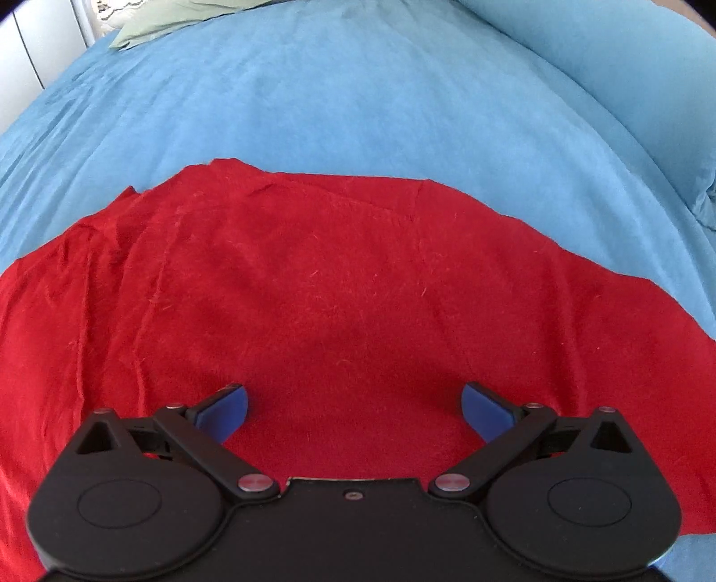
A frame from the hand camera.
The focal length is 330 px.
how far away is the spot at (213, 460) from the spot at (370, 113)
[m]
0.244 m
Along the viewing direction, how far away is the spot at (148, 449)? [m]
0.083 m
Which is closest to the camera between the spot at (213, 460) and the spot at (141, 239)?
The spot at (213, 460)
